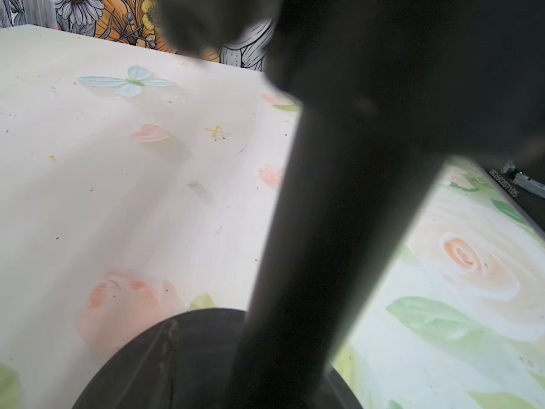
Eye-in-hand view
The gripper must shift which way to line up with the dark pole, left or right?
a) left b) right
b)

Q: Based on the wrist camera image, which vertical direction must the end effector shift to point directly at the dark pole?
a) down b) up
b)

